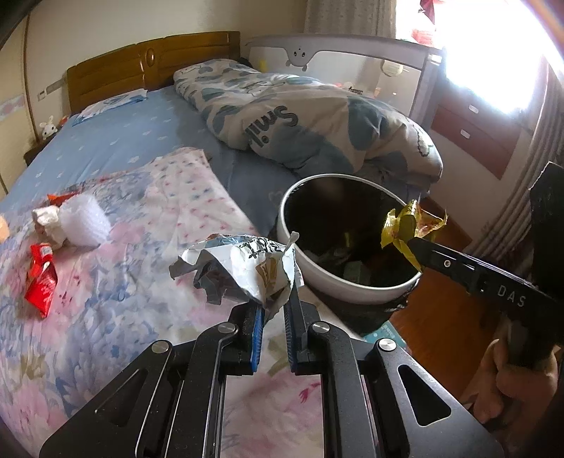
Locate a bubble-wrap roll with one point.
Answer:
(83,220)

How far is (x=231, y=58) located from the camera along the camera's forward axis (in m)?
1.645

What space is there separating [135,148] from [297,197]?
640 millimetres

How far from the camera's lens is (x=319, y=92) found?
432 mm

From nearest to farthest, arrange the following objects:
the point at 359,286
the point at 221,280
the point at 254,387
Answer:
the point at 221,280 → the point at 254,387 → the point at 359,286

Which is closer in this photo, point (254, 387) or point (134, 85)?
point (254, 387)

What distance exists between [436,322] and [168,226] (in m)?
1.156

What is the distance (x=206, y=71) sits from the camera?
4.575ft

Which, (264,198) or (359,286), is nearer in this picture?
(359,286)

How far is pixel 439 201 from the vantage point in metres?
1.300

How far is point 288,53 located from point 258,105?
1158 millimetres

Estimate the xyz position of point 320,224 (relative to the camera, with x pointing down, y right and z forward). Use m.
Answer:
(-0.011, 0.078, 0.345)

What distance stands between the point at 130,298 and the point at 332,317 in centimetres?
19.7

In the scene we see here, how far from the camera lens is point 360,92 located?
80.4cm

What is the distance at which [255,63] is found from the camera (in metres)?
1.555

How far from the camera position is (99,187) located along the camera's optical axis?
30.9 cm

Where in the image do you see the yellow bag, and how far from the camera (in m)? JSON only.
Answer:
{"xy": [412, 220], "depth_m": 0.137}

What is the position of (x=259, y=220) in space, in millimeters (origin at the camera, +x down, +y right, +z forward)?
(-19, -20, 376)

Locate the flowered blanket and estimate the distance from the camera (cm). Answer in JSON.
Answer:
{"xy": [123, 299], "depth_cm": 17.6}

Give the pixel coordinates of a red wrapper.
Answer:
(41, 282)

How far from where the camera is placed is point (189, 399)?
43mm

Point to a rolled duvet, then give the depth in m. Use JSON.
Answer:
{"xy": [310, 123], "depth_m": 0.417}
